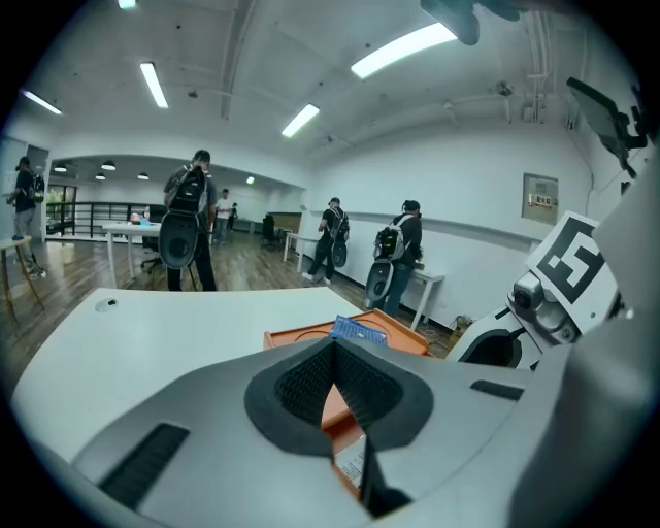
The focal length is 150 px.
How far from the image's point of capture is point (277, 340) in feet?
0.643

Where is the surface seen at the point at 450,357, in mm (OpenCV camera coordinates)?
(117, 97, 120)

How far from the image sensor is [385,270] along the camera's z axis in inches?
65.62

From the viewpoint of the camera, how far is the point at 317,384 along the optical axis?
0.078 meters

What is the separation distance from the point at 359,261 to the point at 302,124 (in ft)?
9.446

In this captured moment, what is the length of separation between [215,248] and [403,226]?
14.255 feet

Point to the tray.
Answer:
(299, 337)

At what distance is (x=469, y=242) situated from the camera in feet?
5.364

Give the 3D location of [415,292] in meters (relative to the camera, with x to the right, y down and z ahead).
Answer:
(1.269, 0.481, 2.226)

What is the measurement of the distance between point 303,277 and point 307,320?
8.641ft

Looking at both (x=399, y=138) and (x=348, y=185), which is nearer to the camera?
(x=399, y=138)

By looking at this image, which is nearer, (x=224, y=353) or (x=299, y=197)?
(x=224, y=353)

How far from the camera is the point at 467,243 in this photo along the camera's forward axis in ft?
5.437

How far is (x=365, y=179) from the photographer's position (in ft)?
9.737

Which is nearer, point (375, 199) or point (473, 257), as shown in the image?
point (473, 257)

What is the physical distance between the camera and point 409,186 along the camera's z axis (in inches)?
89.10

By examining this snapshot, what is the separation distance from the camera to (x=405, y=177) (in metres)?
2.306

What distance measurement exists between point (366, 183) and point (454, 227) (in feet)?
6.220
